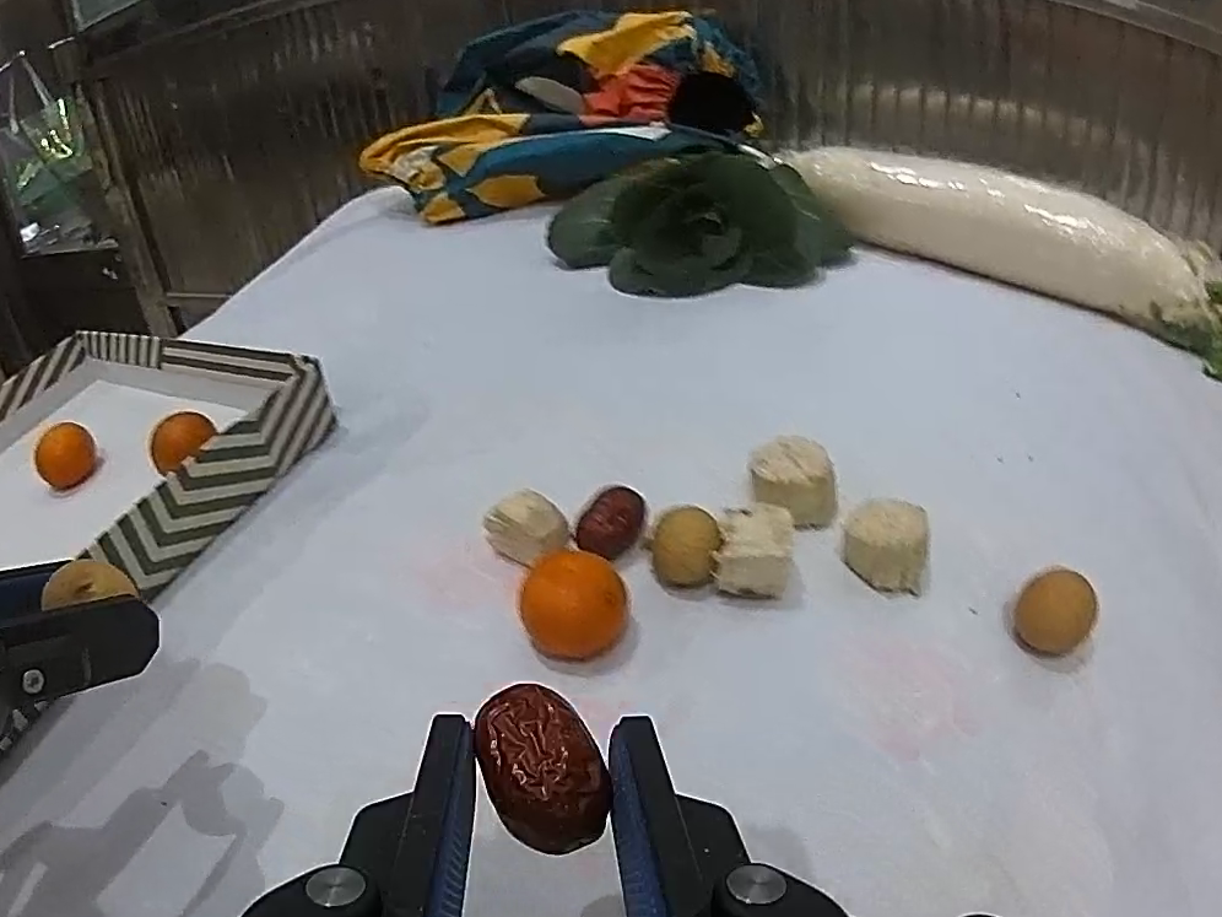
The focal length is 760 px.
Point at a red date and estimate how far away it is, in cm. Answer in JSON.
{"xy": [544, 766], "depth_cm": 11.2}
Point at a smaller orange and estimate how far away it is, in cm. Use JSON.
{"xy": [183, 435], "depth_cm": 29.9}
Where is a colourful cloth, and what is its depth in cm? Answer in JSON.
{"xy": [578, 69], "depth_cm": 53.5}
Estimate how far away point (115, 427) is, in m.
0.373
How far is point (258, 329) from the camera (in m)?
0.439
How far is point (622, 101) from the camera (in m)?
0.528
